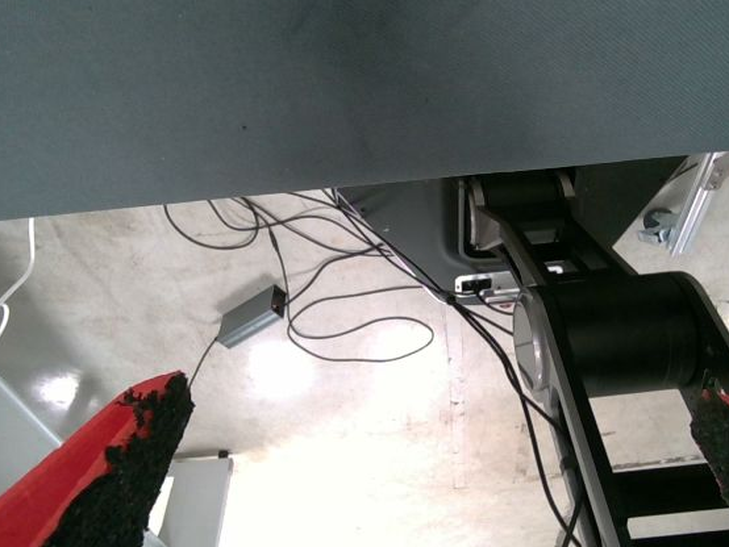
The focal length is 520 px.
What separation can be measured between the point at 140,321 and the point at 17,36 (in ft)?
4.59

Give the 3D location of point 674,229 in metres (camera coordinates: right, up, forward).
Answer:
(0.778, 0.111, 1.240)

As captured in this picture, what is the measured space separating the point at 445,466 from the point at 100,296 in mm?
1407

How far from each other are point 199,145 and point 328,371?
1.46 m

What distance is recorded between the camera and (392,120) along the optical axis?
0.19 metres

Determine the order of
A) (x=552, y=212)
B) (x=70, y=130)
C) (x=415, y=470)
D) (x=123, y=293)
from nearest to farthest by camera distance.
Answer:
(x=70, y=130) → (x=552, y=212) → (x=123, y=293) → (x=415, y=470)

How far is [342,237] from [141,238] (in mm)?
488

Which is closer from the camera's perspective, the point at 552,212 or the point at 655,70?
the point at 655,70

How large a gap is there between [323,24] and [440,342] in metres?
1.42

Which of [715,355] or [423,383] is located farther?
[423,383]

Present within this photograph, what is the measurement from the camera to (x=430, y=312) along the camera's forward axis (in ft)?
4.80

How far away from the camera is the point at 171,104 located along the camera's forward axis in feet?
0.61

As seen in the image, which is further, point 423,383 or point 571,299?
point 423,383

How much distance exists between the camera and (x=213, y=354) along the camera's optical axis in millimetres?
1548

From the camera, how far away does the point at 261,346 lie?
5.009ft

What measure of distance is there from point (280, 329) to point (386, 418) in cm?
56.6

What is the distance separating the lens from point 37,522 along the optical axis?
62 mm

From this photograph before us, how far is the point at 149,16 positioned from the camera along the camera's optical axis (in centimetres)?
16.8

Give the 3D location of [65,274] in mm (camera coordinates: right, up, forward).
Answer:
(-761, -2, 1344)

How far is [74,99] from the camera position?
7.28 inches

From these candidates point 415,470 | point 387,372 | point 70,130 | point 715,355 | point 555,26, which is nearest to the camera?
point 555,26

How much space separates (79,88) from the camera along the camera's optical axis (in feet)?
0.60

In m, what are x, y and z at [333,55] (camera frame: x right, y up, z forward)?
(-0.010, 0.074, 0.177)
